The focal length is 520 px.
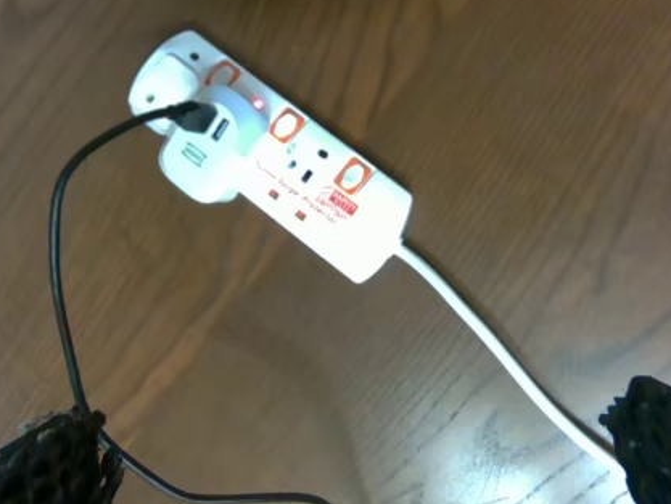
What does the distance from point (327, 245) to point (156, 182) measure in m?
0.145

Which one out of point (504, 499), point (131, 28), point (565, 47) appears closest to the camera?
point (565, 47)

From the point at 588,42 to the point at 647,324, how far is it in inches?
6.99

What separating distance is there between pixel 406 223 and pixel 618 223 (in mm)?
131

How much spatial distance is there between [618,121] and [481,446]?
0.225 metres

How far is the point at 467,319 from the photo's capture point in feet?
1.111

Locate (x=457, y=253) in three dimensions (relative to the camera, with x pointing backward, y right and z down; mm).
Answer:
(-342, 80, 1)

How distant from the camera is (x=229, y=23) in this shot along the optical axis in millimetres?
365

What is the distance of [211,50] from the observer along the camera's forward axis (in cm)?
34.5

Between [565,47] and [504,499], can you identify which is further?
[504,499]

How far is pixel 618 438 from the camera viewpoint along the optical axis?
0.086 metres

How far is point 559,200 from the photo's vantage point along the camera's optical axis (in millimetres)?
327

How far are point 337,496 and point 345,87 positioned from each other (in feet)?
0.940

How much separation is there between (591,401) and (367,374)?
0.475 ft

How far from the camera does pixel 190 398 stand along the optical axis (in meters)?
0.392

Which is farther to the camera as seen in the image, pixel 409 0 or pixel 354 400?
pixel 354 400

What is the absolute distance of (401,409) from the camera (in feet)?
1.174

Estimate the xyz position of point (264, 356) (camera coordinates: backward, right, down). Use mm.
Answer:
(-377, -51, 75)

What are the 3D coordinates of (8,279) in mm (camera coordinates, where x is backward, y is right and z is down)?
(-420, -263, 22)

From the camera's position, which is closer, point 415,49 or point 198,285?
point 415,49

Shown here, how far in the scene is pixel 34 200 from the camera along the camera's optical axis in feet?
1.344

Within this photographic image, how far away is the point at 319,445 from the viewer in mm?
373

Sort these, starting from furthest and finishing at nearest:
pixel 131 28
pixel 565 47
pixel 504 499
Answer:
pixel 131 28
pixel 504 499
pixel 565 47
